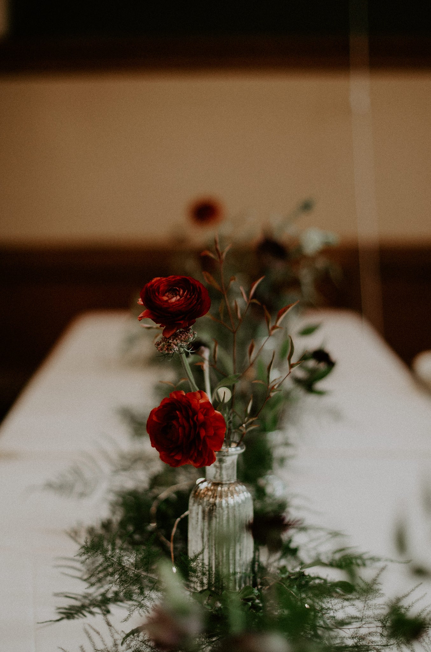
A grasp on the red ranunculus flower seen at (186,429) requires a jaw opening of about 6.3 cm.
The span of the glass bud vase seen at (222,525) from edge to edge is 5.4 cm.
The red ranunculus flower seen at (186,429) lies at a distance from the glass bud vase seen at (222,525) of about 11.7 cm.
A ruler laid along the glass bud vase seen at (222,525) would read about 12.5 cm.
